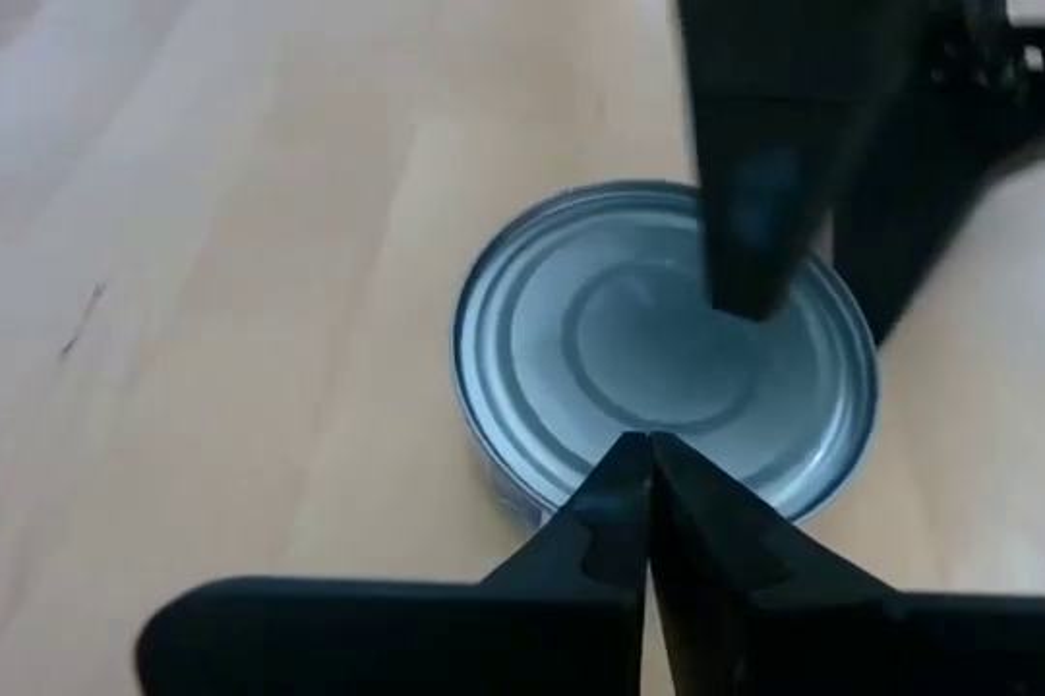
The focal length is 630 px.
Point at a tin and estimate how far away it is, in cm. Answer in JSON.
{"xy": [600, 354], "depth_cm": 12.3}
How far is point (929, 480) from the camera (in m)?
0.14
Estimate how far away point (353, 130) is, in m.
0.19
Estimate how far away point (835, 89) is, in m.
0.09
